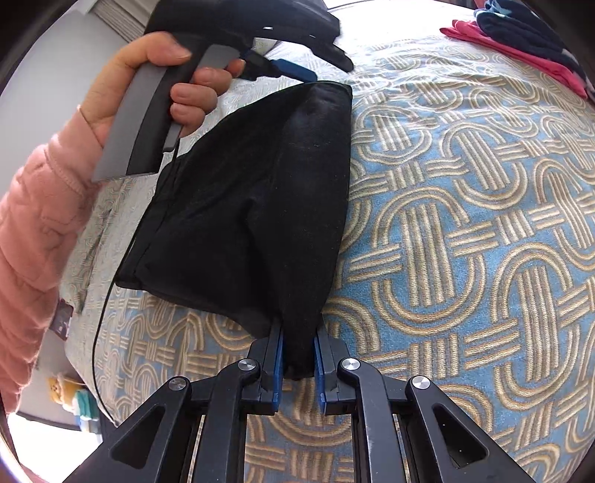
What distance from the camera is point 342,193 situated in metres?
0.135

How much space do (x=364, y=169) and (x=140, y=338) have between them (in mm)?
292

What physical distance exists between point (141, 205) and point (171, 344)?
0.400 metres

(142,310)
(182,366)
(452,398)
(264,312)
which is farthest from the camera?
(142,310)

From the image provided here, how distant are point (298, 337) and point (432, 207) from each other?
10.5cm

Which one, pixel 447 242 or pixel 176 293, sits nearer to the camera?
pixel 447 242

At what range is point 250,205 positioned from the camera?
16.4 centimetres

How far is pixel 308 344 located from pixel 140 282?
0.169m

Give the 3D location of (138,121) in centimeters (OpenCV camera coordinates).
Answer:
(-8.8, -7.7, 8.6)

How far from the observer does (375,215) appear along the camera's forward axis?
0.134 m

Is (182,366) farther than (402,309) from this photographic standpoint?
Yes

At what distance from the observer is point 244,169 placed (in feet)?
0.618

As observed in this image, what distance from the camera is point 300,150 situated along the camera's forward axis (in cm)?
13.6

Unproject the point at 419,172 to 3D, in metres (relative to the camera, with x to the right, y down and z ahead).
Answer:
(0.081, -0.058, 0.131)

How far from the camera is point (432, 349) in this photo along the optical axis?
8.9cm

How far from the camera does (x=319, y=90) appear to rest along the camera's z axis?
16.6 cm

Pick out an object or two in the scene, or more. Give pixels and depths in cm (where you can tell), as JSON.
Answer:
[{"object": "thin black cable", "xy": [96, 337]}, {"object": "black pants", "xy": [253, 193], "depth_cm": 17.2}]

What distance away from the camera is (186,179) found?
216 millimetres
